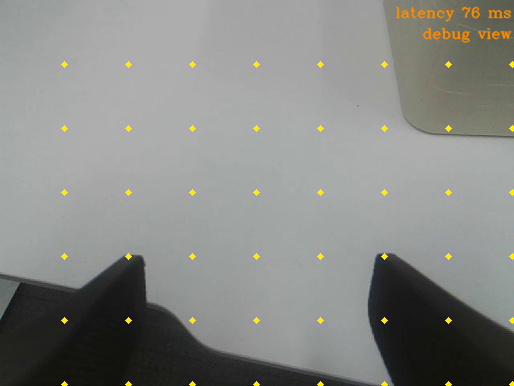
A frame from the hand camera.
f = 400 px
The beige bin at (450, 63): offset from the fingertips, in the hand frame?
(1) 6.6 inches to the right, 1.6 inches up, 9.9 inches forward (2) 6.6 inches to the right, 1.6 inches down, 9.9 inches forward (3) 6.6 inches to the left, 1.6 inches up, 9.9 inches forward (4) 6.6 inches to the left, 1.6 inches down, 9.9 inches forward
1

